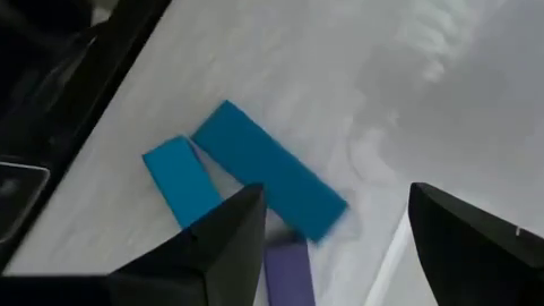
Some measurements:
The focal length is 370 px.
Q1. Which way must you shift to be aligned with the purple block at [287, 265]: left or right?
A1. left

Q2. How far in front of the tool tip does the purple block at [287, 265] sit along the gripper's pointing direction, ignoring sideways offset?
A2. 6.5 cm

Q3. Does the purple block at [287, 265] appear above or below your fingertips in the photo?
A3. below

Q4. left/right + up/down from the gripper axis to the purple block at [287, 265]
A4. 1.6 cm left and 7.6 cm down

